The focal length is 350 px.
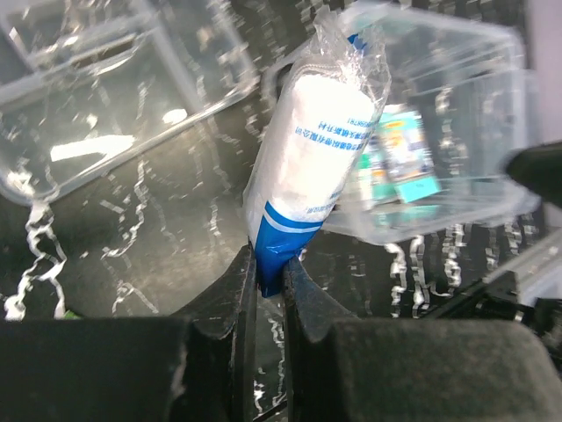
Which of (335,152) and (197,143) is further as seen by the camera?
(197,143)

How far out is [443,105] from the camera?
38.7 centimetres

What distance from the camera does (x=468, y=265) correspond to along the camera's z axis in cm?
49.8

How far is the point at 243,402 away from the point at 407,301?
0.405m

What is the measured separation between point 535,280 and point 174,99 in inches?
26.03

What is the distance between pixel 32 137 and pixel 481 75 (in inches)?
15.75

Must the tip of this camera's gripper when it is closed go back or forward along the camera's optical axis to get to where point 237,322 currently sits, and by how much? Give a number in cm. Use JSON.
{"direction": "back", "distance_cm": 7.5}

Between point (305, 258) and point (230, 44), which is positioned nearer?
point (230, 44)

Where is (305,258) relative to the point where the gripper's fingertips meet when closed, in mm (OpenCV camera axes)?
(33, 28, 209)

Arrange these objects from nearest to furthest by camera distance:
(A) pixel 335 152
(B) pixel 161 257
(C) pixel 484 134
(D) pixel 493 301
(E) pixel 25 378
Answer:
(E) pixel 25 378 → (A) pixel 335 152 → (B) pixel 161 257 → (C) pixel 484 134 → (D) pixel 493 301

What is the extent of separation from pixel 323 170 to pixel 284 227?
0.96 inches

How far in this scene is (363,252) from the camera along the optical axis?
39.7 cm

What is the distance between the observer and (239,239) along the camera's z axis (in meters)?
0.321

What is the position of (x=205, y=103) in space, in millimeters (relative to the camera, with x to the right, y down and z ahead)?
(-60, -95, 298)

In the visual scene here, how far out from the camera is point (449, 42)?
32.2 centimetres

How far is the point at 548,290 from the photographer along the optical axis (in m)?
0.625

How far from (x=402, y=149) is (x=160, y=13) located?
260mm

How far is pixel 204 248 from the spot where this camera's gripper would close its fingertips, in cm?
16.8

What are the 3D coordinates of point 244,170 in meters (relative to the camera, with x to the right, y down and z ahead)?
(-0.028, -0.039, 0.319)

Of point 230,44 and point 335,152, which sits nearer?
point 335,152

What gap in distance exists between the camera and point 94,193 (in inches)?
10.26

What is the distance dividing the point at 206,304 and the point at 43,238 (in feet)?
0.719

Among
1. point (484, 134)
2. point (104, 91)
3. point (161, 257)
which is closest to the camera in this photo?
point (104, 91)

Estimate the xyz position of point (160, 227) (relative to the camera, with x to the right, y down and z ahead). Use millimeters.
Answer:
(-95, 12, 286)

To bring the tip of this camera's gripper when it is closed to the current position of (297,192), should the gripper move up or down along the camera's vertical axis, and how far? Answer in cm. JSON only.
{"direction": "up", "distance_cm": 2.6}

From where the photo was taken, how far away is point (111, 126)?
264 mm

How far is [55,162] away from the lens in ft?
0.810
